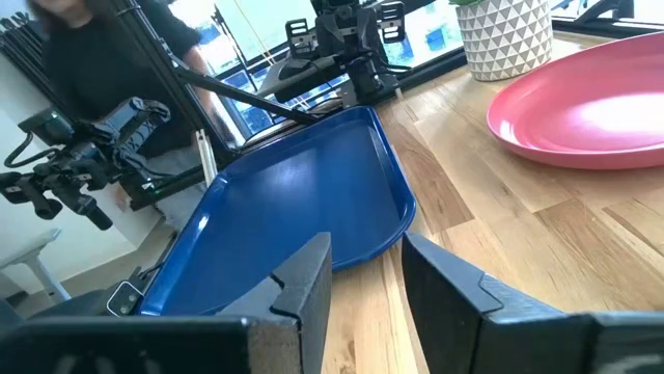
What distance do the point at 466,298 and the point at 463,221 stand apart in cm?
28.3

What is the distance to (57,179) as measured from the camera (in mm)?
732

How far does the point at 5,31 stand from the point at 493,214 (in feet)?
11.244

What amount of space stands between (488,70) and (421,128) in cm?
15.4

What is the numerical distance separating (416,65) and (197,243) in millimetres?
594

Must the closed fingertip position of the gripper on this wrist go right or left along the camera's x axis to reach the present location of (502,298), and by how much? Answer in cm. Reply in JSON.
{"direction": "right", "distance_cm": 2.1}

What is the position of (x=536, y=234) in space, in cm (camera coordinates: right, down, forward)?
(16.7, 3.8, 28.0)

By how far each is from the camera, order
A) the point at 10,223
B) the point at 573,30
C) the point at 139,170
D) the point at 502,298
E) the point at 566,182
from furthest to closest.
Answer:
the point at 10,223
the point at 139,170
the point at 573,30
the point at 566,182
the point at 502,298

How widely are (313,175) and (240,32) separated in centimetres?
315.3

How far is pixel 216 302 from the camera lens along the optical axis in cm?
39.0

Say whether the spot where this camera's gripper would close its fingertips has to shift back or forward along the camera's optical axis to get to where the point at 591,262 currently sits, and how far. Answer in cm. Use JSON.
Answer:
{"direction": "forward", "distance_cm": 13.1}

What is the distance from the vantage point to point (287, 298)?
0.063m

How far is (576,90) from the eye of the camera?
416 mm

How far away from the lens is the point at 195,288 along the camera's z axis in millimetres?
434

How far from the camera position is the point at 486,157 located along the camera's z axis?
397 millimetres

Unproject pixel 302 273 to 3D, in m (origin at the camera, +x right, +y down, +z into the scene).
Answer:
(-0.008, 0.019, 0.074)

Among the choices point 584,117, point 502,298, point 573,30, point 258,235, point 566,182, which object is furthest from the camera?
point 573,30

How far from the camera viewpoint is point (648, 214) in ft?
0.823

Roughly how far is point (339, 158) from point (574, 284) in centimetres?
39.2

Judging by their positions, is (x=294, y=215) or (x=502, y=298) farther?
(x=294, y=215)

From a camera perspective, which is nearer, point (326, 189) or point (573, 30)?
point (326, 189)

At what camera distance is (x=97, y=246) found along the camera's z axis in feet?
10.672

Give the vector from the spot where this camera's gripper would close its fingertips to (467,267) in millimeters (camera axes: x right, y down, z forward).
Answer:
(20, 0, -30)

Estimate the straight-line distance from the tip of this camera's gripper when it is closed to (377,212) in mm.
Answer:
293

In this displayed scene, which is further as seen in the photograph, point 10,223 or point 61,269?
point 61,269

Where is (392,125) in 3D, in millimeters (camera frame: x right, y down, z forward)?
(96, -111, 592)

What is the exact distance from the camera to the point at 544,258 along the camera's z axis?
25.9 centimetres
